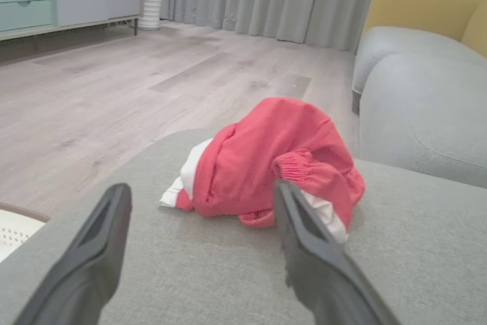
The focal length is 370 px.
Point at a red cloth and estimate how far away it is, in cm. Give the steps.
Location: (281, 144)
Endpoints: (199, 162), (353, 162)
Apparent size = 353 − 199 = 154 px
Actual size ≈ 13.2 cm
Depth = focal length × actual size / apparent size = 370 × 13.2 / 154 = 31.7 cm
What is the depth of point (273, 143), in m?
0.32
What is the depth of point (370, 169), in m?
0.47
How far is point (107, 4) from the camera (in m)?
2.59
